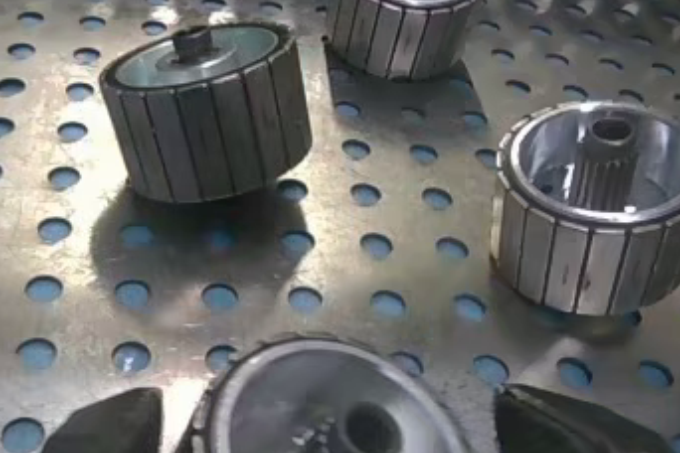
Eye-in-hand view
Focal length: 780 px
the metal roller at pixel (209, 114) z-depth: 13.6 cm
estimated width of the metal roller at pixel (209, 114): 3.5 cm
